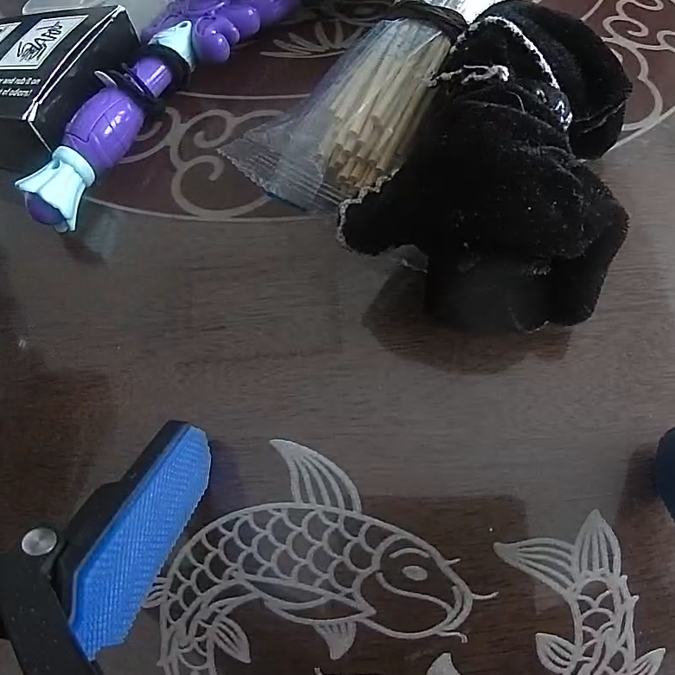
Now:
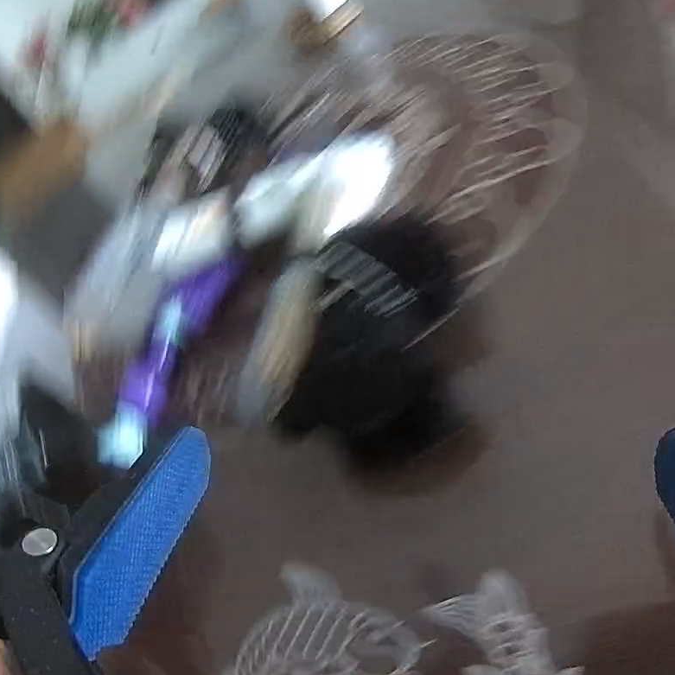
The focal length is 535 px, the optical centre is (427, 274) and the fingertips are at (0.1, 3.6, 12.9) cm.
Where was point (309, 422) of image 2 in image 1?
[394, 239]
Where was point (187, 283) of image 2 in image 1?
[213, 2]
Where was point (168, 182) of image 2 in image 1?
out of view
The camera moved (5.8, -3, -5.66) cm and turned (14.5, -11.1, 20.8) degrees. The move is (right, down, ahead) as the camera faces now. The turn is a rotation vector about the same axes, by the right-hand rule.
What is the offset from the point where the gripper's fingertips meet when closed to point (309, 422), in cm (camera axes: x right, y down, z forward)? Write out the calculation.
Same point in image 1: (394, 239)
Lens distortion: small
Without the rotation = (394, 239) rotated by (-14.5, 11.1, -20.8) degrees = (511, 369)
Disparity in x = 511 - 309 = 202 px
Pixels from centre = 511 - 427 = 84 px
Depth = (focal length * move right - pixels from centre * move ahead) / disparity = (535 * 5.8 - 84 * (-5.66)) / 202 = (3103 - (-475.44)) / 202 = 3578.44 / 202 = 17.7 cm
Right of the camera: about -4.1 cm
Down from the camera: about 5.1 cm
Offset = (right, down, depth) - fingertips = (-4.1, 5.1, 17.7) - (0.1, 3.6, 12.9) = (-4.2, 1.5, 4.8) cm
If I closed now, would that point be between the fingertips? no
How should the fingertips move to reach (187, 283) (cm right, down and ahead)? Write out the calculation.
Same point in image 1: (213, 2)
Lens distortion: too large to triangulate
Depth by eye: about 26.3 cm
Right of the camera: about -12.7 cm
Down from the camera: about 0.5 cm
Offset = (right, down, depth) - fingertips = (-12.7, 0.5, 26.3) - (0.1, 3.6, 12.9) = (-12.8, -3.1, 13.4) cm
If I closed now, would that point be between the fingertips? no
